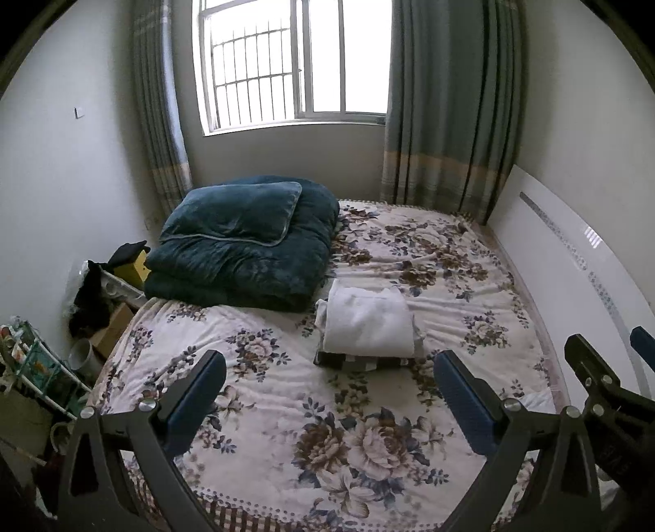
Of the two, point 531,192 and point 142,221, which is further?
point 142,221

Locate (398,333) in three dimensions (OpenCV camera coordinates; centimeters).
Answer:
(17.2, 14.1, 58.4)

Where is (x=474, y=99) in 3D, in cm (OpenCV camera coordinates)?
(78.4, -94.5, 92.0)

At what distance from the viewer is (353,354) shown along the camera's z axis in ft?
1.888

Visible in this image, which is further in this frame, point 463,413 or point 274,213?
point 274,213

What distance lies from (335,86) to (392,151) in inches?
22.59

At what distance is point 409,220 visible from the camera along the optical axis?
1.200 meters

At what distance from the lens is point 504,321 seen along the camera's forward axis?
28.71 inches

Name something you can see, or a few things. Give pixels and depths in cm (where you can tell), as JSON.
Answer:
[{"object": "folded white garment", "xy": [369, 323], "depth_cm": 59.3}, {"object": "pillow", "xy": [235, 211], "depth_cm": 91.9}, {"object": "dark folded garment", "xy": [360, 362], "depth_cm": 61.4}, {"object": "white headboard", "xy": [573, 262]}]

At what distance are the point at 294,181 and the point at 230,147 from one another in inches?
29.62

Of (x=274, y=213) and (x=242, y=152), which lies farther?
(x=242, y=152)

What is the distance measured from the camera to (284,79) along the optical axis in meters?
1.263

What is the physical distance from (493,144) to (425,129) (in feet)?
1.348

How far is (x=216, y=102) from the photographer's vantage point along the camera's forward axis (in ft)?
4.516

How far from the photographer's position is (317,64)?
112.6 centimetres

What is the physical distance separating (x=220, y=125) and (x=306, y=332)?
1.679 m

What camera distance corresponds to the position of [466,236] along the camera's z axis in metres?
1.109

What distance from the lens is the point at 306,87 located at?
122.1 centimetres
